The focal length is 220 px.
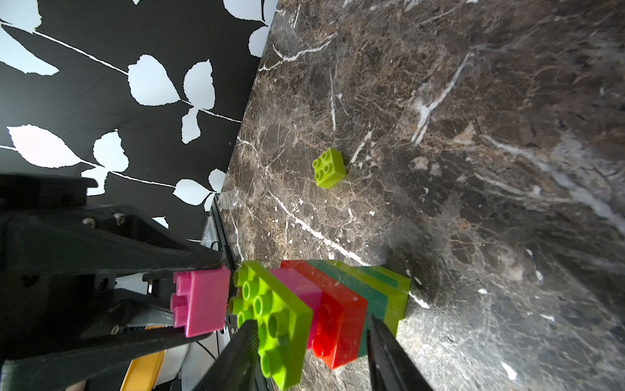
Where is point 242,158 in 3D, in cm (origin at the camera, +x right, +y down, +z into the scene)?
(-17.0, -8.3, 53.6)

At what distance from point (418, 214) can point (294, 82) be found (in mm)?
304

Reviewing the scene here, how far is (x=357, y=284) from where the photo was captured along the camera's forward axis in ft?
0.458

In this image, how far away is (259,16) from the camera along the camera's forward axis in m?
0.535

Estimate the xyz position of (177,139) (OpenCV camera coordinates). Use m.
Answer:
(-0.351, -0.135, 0.574)

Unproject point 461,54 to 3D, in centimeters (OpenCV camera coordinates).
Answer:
(11.6, -10.2, 17.6)

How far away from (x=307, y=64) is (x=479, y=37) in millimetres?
249

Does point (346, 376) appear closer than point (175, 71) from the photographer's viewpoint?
Yes

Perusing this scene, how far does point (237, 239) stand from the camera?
1.586 ft

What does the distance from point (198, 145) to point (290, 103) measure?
34.9cm

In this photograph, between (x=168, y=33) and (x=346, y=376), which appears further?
(x=168, y=33)

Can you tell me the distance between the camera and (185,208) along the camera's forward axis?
66.4 cm

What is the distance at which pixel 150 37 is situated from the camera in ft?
1.531

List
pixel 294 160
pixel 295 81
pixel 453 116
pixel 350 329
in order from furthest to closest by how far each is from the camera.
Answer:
1. pixel 295 81
2. pixel 294 160
3. pixel 453 116
4. pixel 350 329

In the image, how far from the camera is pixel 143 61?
47.8 centimetres

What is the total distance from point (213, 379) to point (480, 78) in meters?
0.222

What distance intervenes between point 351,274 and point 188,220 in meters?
0.676

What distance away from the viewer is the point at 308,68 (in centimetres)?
35.6

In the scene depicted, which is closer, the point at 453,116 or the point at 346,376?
the point at 453,116

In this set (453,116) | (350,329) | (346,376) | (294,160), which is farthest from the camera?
(294,160)

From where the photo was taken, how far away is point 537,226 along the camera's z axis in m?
0.128

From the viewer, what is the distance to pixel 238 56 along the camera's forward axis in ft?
1.814

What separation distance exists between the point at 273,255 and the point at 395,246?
0.214 m
